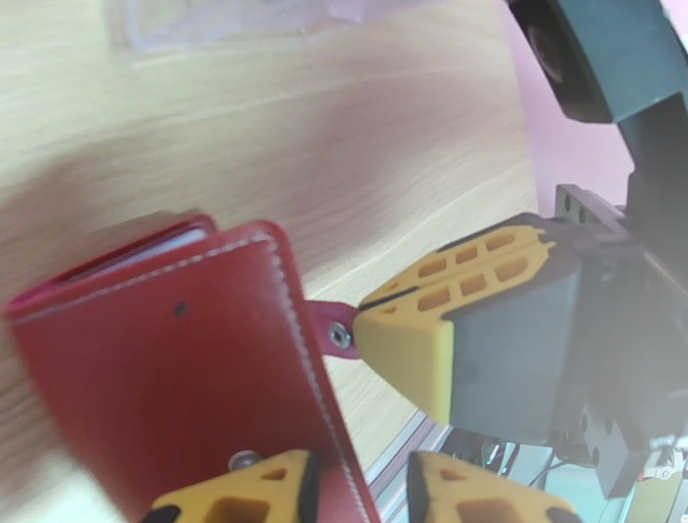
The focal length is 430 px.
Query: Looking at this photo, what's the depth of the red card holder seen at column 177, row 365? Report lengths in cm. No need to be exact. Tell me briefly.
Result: Looks like 8 cm.
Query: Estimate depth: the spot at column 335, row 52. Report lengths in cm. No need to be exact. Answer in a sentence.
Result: I'd say 19 cm.
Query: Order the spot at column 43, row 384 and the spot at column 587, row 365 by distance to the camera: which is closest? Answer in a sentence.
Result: The spot at column 43, row 384 is nearer the lens.
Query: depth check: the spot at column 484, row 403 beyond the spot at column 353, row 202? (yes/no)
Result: No
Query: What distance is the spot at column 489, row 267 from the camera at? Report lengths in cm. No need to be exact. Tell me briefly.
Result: 12 cm from the camera.
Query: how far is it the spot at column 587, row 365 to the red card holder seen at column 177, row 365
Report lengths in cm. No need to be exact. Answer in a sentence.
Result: I get 11 cm.
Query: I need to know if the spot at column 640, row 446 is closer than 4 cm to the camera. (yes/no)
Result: No
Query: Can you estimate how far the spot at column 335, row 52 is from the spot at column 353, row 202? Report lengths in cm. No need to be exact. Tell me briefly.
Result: Roughly 7 cm in a straight line.
